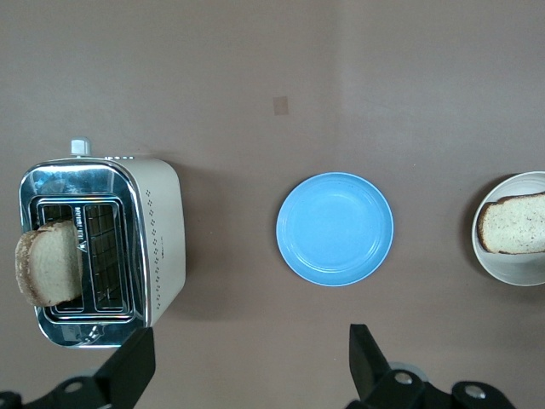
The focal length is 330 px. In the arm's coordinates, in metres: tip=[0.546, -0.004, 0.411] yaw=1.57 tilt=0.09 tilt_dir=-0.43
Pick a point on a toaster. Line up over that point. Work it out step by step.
Toaster: pixel (102, 243)
Spot straight below the gripper: (278, 203)
Gap right in the picture: about -0.230 m
Gap up in the picture: about -0.027 m
Picture right, in the arm's axes = (cos(yaw), sin(yaw)) = (cos(1.57), sin(1.57)) = (0.001, 1.000)
Picture up, in the arm's axes = (-sin(yaw), cos(yaw)) = (-1.000, 0.001)
Move = gap right * picture right + gap up * picture up = -0.230 * (0.001, 1.000) + (-0.027) * (-1.000, 0.001) = (0.027, -0.230) m
New position = tip + move = (0.546, -0.004) + (0.027, -0.230) = (0.573, -0.234) m
Distance to move = sqrt(0.027^2 + (-0.230)^2) = 0.232 m
Lined up before the move (within 0.02 m)? 0.232 >= 0.02, so no
